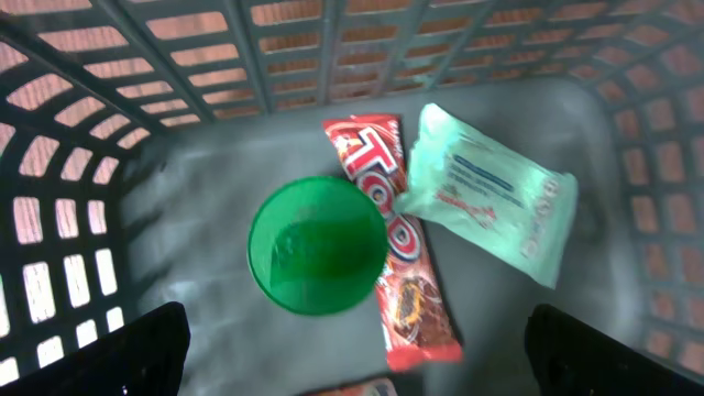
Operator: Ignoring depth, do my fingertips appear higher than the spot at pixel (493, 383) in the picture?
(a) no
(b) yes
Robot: b
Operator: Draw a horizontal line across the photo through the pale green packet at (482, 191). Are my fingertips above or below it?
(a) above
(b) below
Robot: b
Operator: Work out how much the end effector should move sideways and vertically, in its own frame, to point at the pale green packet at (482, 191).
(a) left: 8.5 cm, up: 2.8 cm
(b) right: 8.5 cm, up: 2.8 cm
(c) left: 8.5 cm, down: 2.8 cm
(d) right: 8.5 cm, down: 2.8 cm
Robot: d
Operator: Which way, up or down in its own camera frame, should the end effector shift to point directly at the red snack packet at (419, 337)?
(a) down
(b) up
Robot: a
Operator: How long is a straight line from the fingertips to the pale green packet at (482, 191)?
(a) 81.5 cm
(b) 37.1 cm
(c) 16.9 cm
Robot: c
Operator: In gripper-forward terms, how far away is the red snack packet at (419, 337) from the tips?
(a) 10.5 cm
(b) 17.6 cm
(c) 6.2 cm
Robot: a
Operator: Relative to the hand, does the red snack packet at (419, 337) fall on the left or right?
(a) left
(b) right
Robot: b
